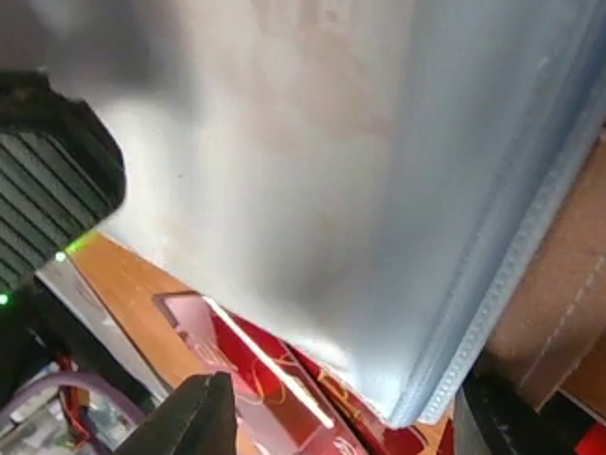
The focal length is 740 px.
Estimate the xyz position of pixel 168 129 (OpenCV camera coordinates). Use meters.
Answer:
(-0.016, -0.012, 0.087)

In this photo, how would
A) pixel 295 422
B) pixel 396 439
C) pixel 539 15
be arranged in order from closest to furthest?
pixel 539 15, pixel 396 439, pixel 295 422

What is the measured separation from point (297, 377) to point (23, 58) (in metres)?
0.096

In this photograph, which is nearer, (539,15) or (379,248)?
(539,15)

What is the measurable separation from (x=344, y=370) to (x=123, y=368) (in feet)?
0.971

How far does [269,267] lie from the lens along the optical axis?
0.098 metres

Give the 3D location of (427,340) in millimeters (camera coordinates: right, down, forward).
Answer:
(14, 12, 83)

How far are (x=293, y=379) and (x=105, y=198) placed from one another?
0.354ft

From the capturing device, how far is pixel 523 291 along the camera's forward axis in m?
0.072

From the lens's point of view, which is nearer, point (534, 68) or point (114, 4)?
point (534, 68)

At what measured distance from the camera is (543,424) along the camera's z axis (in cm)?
7.7

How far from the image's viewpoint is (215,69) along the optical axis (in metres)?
0.072

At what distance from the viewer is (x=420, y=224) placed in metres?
0.069

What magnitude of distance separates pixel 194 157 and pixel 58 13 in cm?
2.3

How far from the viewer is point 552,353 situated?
7.6 cm

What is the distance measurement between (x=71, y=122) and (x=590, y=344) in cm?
5.3

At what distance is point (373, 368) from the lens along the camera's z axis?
0.098 m

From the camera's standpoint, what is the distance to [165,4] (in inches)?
2.74

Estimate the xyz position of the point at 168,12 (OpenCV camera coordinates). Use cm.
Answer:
(-1.3, -2.1, 7.0)

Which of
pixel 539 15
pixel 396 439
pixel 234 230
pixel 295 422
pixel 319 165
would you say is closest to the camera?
pixel 539 15

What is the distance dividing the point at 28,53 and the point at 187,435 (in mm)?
54

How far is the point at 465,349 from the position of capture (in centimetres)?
8.1

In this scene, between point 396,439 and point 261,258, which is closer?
point 261,258
